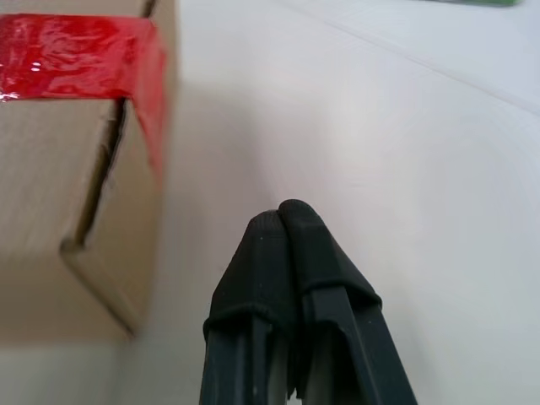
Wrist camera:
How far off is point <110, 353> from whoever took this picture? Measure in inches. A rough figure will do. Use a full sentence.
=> In this image, the depth of point <110, 353> is roughly 4 in.
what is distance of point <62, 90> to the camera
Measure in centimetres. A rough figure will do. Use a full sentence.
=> The depth of point <62, 90> is 9 cm.
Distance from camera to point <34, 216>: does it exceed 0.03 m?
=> yes
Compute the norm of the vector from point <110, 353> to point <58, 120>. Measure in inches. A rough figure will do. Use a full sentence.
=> Point <110, 353> and point <58, 120> are 3 in apart.
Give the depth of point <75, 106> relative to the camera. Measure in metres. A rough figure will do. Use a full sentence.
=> The distance from the camera to point <75, 106> is 0.08 m.
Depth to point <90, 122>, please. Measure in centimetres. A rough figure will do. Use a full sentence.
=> From where the picture was taken, point <90, 122> is about 8 cm away.
